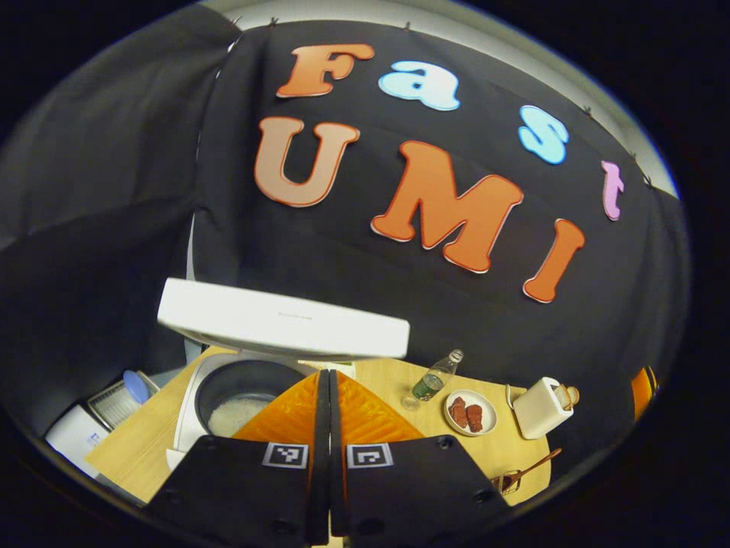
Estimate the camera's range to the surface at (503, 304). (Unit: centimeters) Looks like 68.2 cm.
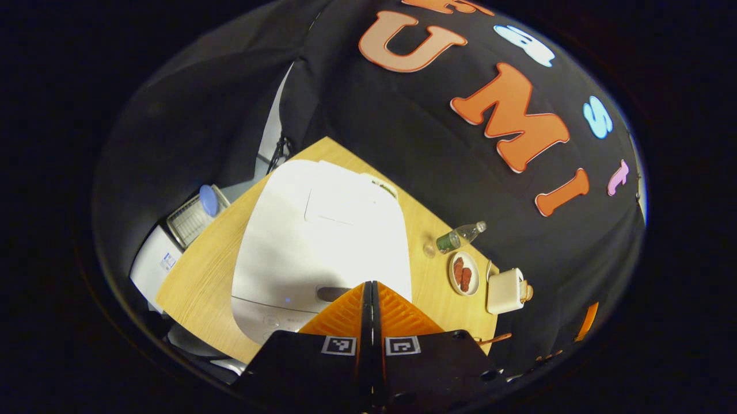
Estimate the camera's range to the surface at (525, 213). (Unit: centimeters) Looks like 53.9 cm.
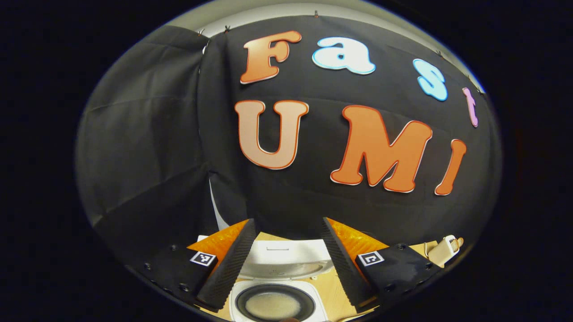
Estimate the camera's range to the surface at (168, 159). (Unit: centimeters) Looks like 47.8 cm.
